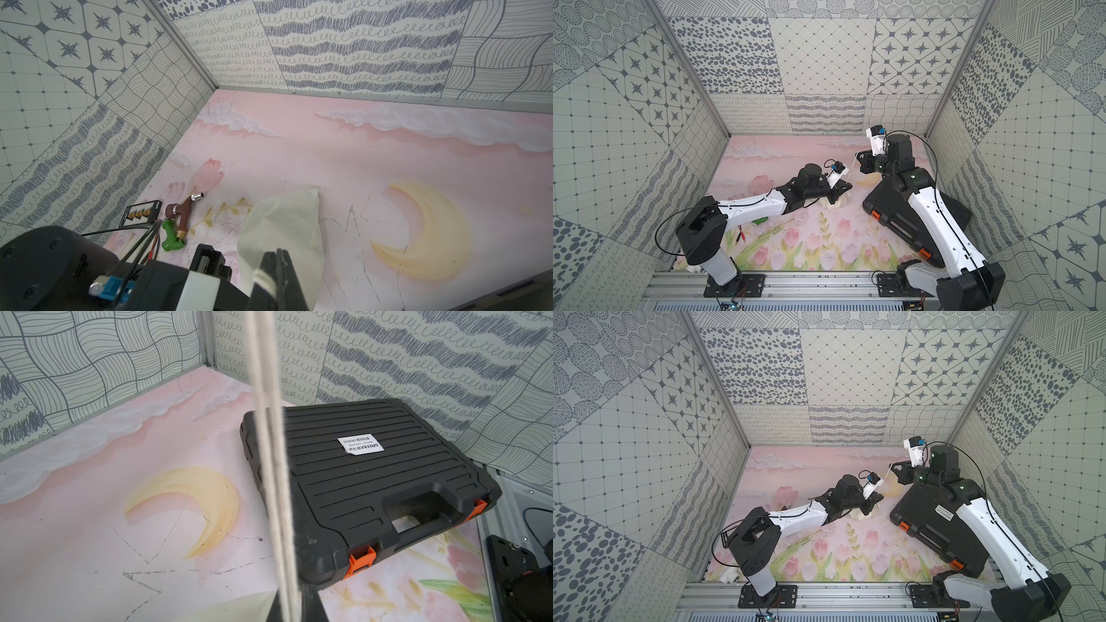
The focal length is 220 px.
- range to the black ribbed hard plastic case at 376,475: 31.5cm
- lateral gap to the black ribbed hard plastic case at 376,475: Right 11.7cm
